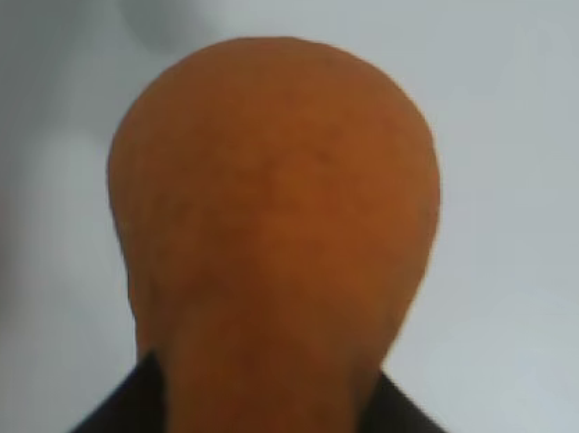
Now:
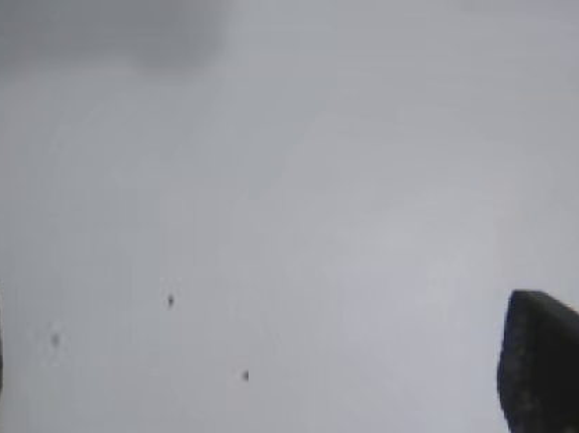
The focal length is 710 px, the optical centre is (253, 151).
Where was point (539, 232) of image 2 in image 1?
out of view
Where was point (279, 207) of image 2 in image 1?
[504, 298]
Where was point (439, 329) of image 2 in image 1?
out of view
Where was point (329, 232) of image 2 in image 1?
[546, 330]
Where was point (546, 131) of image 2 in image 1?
out of view
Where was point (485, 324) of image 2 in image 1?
out of view
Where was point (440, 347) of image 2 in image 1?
out of view
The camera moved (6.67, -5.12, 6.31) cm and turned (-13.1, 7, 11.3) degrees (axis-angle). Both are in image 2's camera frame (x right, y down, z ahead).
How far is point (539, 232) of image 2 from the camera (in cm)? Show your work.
Same point in image 1: out of view, so can't triangulate
Depth by eye ≈ 28.3 cm
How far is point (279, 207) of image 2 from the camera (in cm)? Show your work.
Same point in image 1: (504, 298)
Lens distortion: small
Without the rotation = (504, 298) rotated by (13.1, -7, -11.3) degrees = (415, 91)
Shift in x = 415 - 279 = 136 px
Pixels from centre = 415 - 253 = 162 px
Depth = (focal length · move right - pixels from centre · move ahead) / shift = (710 · 6.67 - 162 · 6.31) / 136 = (4735.7 - 1022.22) / 136 = 3713.48 / 136 = 27.3 cm
